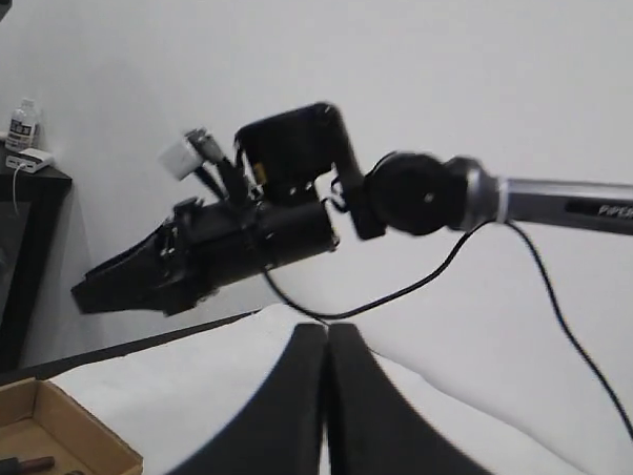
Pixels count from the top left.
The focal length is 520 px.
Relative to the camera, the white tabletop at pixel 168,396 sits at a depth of 24 inches.
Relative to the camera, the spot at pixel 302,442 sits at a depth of 3 inches.
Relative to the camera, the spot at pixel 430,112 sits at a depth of 32 inches.
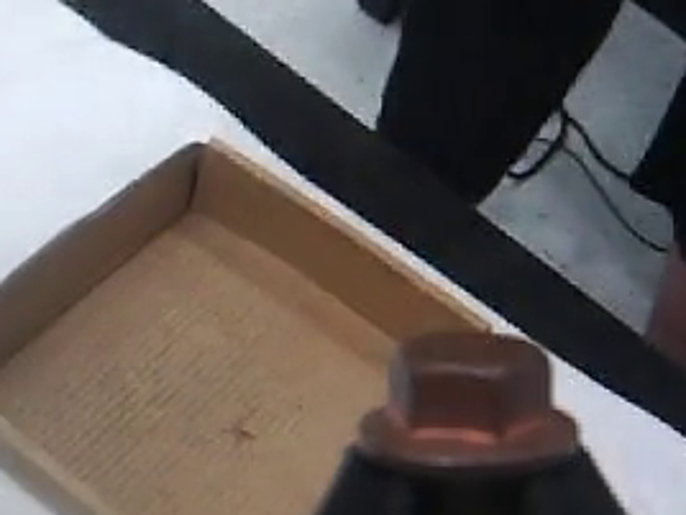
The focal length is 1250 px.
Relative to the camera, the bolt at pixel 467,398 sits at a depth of 4 inches.
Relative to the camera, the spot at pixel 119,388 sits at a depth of 20 inches.
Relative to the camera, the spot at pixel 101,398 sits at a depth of 20 inches.
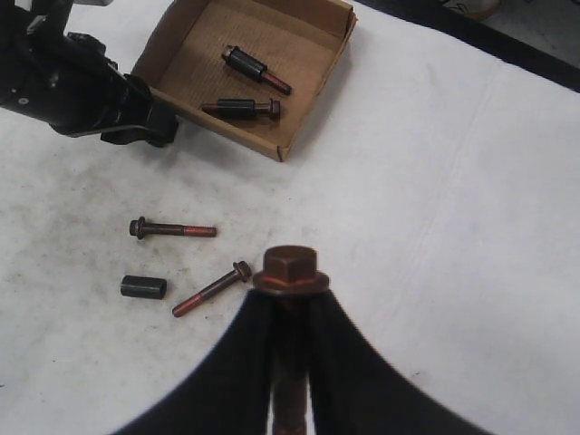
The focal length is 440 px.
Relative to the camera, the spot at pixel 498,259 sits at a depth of 15 inches.
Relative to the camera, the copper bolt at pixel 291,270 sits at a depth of 4 inches.
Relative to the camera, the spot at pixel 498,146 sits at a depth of 16 inches.
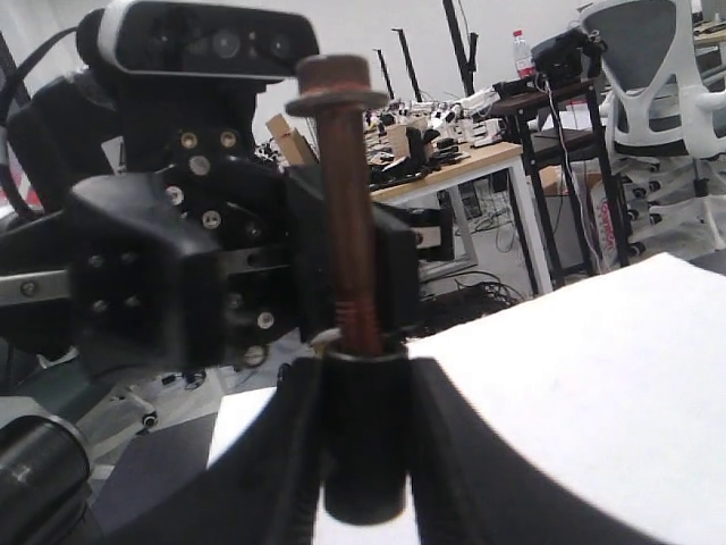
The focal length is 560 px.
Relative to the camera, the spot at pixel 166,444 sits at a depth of 26 inches.
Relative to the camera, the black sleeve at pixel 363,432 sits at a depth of 4 inches.
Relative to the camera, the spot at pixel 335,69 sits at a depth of 4 inches.
